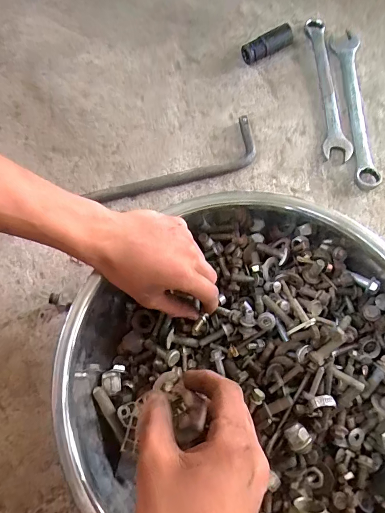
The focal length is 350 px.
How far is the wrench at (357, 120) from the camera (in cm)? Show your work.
Opposite edges: (342, 36), (373, 189)
Physical span across the line of sight: about 23.0 cm
Span in the image = sqrt((373 - 342)^2 + (189 - 36)^2) = 156 px
Distance from the camera = focal length * physical span / span in the image = 350 * 23.0 / 156 = 51.6 cm
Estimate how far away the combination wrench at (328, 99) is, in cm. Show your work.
Opposite edges: (322, 20), (343, 161)
Physical span across the line of sight: about 21.4 cm
Span in the image = sqrt((343 - 322)^2 + (161 - 20)^2) = 143 px
Distance from the camera = focal length * physical span / span in the image = 350 * 21.4 / 143 = 52.4 cm
